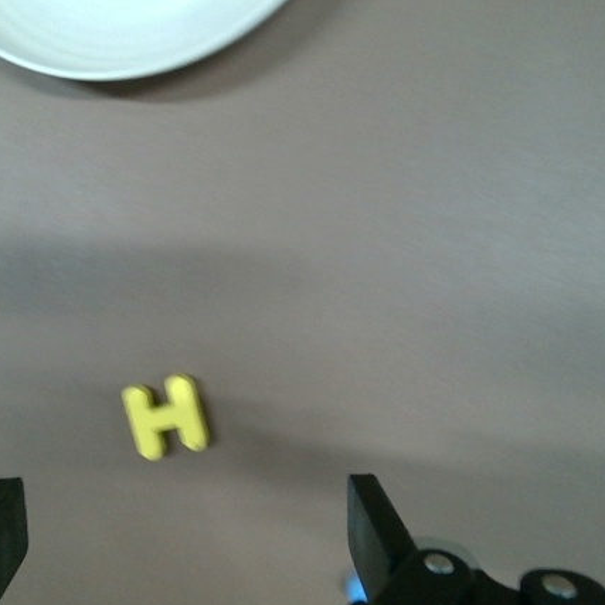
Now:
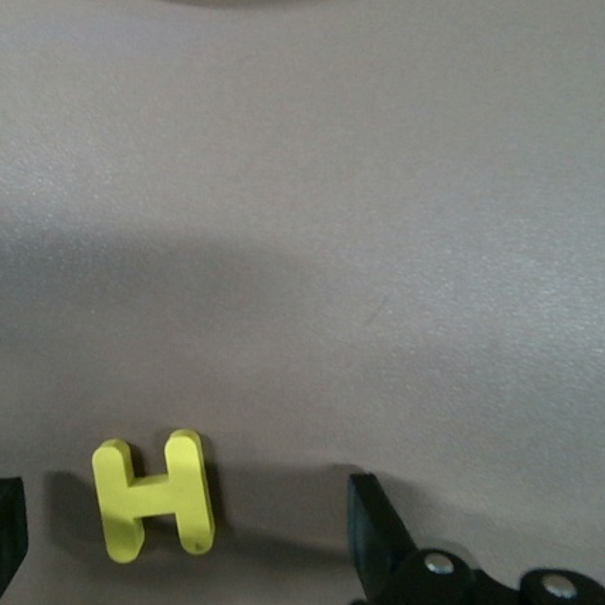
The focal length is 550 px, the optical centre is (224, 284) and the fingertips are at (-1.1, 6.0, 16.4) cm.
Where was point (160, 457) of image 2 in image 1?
[169, 392]
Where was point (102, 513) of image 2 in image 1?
[133, 430]
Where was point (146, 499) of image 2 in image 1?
[161, 420]
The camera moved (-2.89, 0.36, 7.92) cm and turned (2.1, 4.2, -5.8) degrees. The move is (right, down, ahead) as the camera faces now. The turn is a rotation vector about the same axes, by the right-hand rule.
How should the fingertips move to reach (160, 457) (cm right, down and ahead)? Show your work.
In image 1: (169, 392)
Lens distortion: small
Without the rotation = (169, 392) rotated by (-2.1, -4.2, 5.8) degrees = (115, 406)
Disparity in y = 406 - 457 = -51 px
Pixels from centre = 406 - 284 = 122 px
Depth = (focal length × move down - pixels from centre × move ahead) / disparity = (550 × 0.36 - 122 × 7.92) / (-51) = (198 - 966.24) / (-51) = -768.24 / (-51) = 15.1 cm
Right of the camera = (x - centre x) × depth / focal length = (160 - 224) × 15.1 / 550 = -1.8 cm
Down from the camera = (y - centre y) × depth / focal length = (457 - 284) × 15.1 / 550 = 4.7 cm
From the fingertips = (right, down, depth) - fingertips = (-1.8, 4.7, 15.1) - (-1.1, 6.0, 16.4) = (-0.7, -1.3, -1.3) cm
Between the fingers? maybe
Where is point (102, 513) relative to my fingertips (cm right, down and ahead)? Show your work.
In image 1: (133, 430)
Lens distortion: small
Without the rotation = (133, 430) rotated by (-2.1, -4.2, 5.8) degrees = (74, 442)
Disparity in y = 442 - 513 = -71 px
Pixels from centre = 442 - 284 = 158 px
Depth = (focal length × move down - pixels from centre × move ahead) / disparity = (550 × 0.36 - 158 × 7.92) / (-71) = (198 - 1251.36) / (-71) = -1053.36 / (-71) = 14.8 cm
Right of the camera = (x - centre x) × depth / focal length = (102 - 224) × 14.8 / 550 = -3.3 cm
Down from the camera = (y - centre y) × depth / focal length = (513 - 284) × 14.8 / 550 = 6.2 cm
From the fingertips = (right, down, depth) - fingertips = (-3.3, 6.2, 14.8) - (-1.1, 6.0, 16.4) = (-2.2, 0.2, -1.6) cm
Between the fingers? maybe
